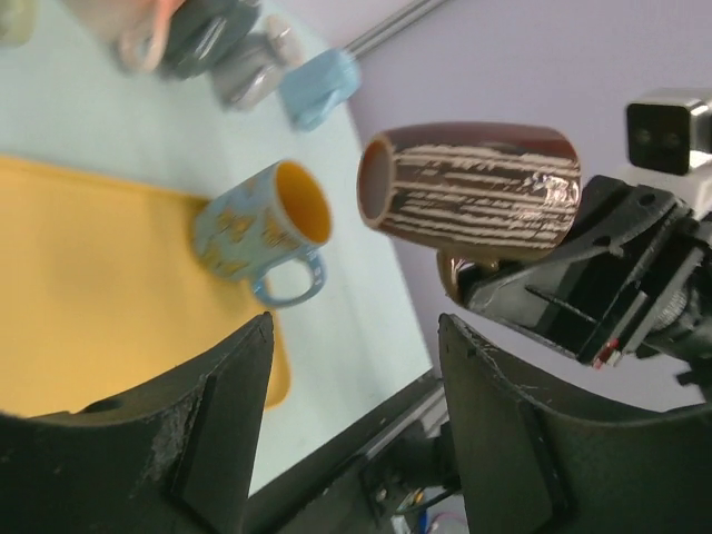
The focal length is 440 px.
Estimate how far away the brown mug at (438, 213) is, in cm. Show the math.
Actual span ≈ 9.5 cm
Endpoints: (361, 213), (575, 213)
Span in the image = 575 − 361 = 214 px
Depth = focal length × actual span ÷ span in the image = 440 × 9.5 ÷ 214 = 19.5 cm
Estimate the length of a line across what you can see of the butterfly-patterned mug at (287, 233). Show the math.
Actual span ≈ 12.6 cm
Endpoints: (217, 275), (328, 209)
Span in the image = √((328 − 217)² + (275 − 209)²) = 129 px
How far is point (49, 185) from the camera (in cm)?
31.9
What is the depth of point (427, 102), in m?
0.89
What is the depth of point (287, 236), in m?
0.37
